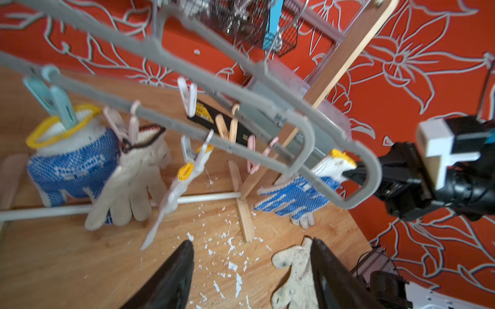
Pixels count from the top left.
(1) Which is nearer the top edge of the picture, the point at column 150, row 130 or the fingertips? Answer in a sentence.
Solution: The point at column 150, row 130 is nearer the top of the picture than the fingertips.
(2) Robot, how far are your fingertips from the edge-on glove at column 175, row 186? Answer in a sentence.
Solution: The edge-on glove at column 175, row 186 is located 190 mm from the end effector's fingertips.
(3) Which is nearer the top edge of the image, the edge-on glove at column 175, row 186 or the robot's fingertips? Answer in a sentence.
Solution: The edge-on glove at column 175, row 186 is closer to the top edge than the robot's fingertips.
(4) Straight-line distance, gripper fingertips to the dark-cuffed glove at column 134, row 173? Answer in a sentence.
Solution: The straight-line distance between the gripper tips and the dark-cuffed glove at column 134, row 173 is 240 mm.
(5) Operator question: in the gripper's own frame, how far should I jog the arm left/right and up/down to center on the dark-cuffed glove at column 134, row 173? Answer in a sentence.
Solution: The in-plane displacement from the gripper axis to the dark-cuffed glove at column 134, row 173 amounts to 174 mm left and 60 mm down.
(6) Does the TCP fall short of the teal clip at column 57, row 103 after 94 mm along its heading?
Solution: yep
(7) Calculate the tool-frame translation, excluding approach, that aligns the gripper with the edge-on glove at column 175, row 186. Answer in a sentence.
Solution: In the gripper's frame, pointing the fingers straight at the edge-on glove at column 175, row 186 calls for a shift of 109 mm left and 71 mm down.
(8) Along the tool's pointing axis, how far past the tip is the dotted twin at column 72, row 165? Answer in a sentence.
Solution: In the gripper's forward direction, the gap from the tips to the dotted twin at column 72, row 165 measures 131 mm.
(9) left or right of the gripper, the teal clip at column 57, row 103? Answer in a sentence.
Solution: The lateral correction needed for the teal clip at column 57, row 103 is to the left.
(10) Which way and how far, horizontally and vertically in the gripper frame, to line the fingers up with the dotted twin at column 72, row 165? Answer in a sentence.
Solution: The sideways and vertical offset from the gripper's axis to the dotted twin at column 72, row 165 is 233 mm left and 32 mm down.
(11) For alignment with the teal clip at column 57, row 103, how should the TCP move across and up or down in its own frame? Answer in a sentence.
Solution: The in-plane displacement from the gripper axis to the teal clip at column 57, row 103 amounts to 202 mm left and 46 mm up.
